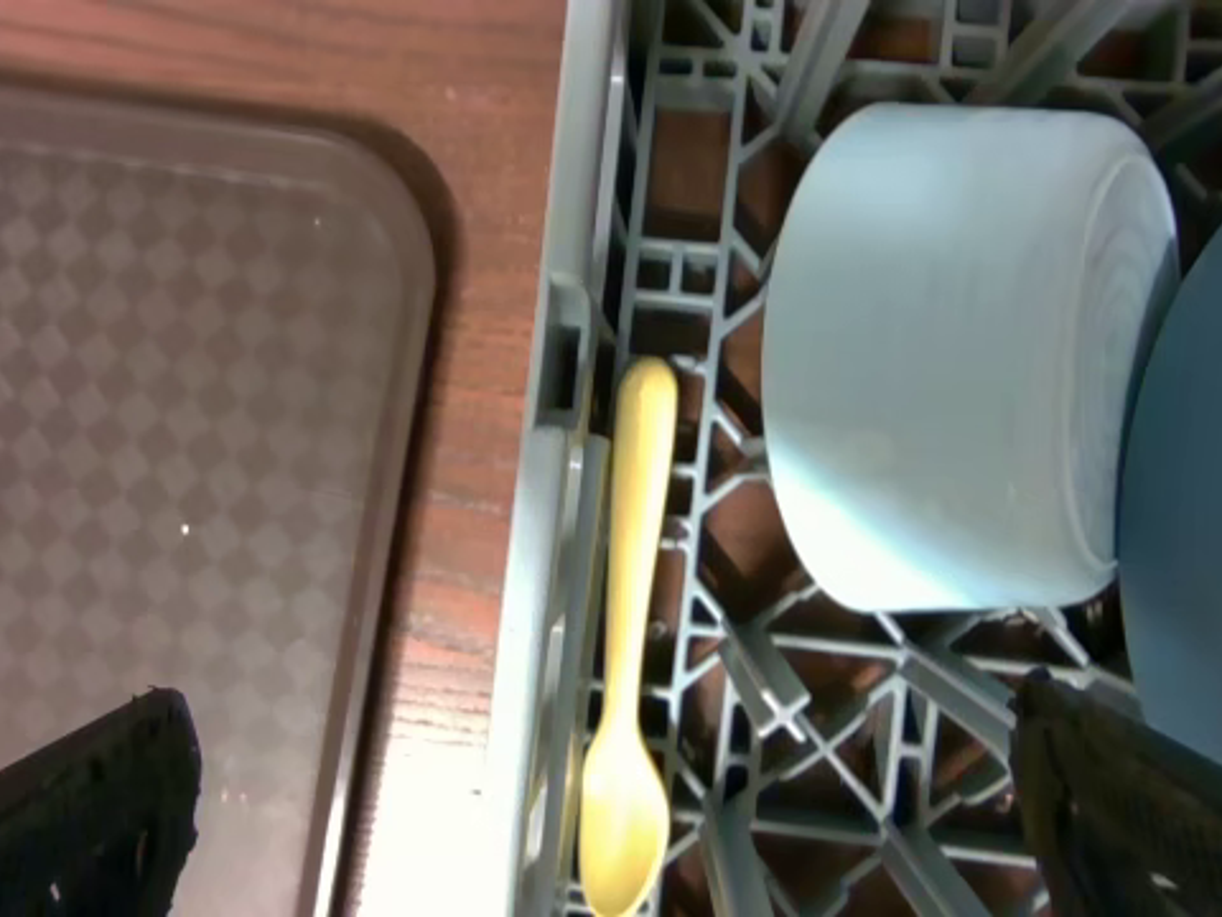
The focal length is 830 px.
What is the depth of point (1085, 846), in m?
0.083
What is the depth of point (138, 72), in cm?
28.0
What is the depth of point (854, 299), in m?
0.152
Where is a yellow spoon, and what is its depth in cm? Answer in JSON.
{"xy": [622, 803], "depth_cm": 23.8}
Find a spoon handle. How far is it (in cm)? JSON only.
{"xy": [642, 436], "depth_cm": 23.7}
